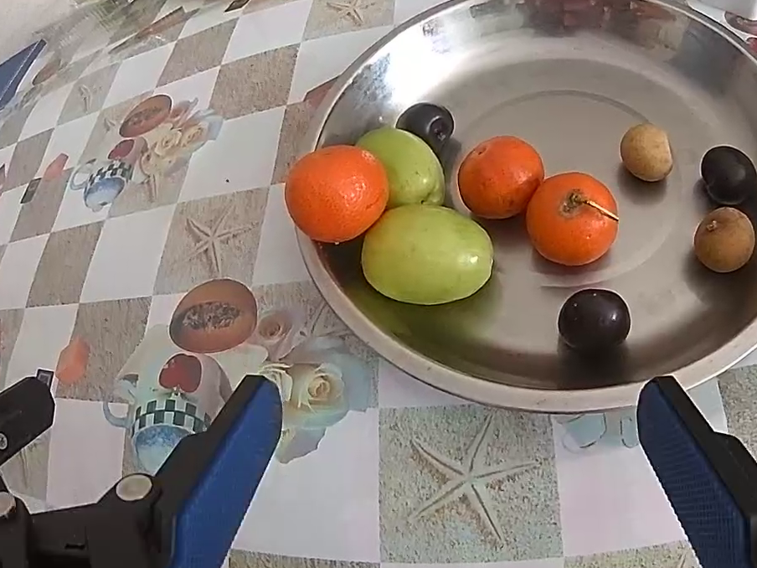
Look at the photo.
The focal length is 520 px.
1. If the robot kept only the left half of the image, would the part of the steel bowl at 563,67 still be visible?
no
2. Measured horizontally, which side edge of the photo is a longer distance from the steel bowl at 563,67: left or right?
left
